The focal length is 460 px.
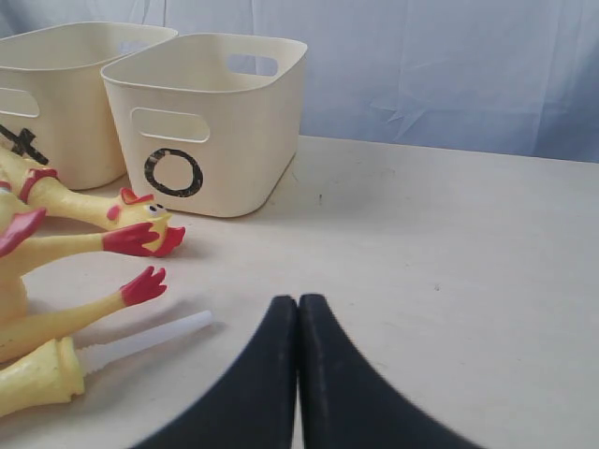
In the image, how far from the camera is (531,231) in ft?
1.624

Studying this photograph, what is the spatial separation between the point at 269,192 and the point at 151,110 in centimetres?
15.9

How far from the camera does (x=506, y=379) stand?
330 millimetres

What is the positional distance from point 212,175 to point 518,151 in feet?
1.835

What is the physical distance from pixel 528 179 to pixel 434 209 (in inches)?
6.42

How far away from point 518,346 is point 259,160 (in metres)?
0.285

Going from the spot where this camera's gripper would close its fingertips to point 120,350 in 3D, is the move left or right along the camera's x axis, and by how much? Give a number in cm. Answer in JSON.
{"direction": "left", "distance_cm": 12.5}

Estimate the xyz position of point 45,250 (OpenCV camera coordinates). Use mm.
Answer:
(-177, 32, 326)

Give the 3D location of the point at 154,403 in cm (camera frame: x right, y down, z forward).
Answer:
(-9.4, 13.1, 30.7)

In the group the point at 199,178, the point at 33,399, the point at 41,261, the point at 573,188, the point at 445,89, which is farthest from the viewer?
the point at 445,89

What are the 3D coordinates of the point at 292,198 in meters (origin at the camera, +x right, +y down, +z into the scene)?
(-0.006, -0.007, 0.538)

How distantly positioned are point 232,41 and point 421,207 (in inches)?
13.32

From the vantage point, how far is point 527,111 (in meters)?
0.741

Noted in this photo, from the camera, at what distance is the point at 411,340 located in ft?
1.174

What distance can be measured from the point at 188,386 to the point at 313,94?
600 mm

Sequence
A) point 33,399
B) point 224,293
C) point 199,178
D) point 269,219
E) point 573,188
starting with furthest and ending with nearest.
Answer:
1. point 573,188
2. point 269,219
3. point 199,178
4. point 224,293
5. point 33,399

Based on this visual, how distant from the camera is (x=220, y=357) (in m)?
0.340

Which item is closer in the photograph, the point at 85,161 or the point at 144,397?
the point at 144,397

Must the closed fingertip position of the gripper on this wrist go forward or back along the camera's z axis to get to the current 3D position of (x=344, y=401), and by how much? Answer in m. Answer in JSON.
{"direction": "back", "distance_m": 0.050}

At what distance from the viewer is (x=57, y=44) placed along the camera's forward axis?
0.646 meters

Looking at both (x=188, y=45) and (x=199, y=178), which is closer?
(x=199, y=178)

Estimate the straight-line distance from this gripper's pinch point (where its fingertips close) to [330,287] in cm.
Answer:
29.1

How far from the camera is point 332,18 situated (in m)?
0.737

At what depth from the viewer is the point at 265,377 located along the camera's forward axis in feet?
0.256

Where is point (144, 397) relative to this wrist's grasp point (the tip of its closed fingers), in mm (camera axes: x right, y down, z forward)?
(-102, 97, 191)

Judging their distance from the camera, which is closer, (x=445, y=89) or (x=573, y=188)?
(x=573, y=188)

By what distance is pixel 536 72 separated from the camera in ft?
2.322
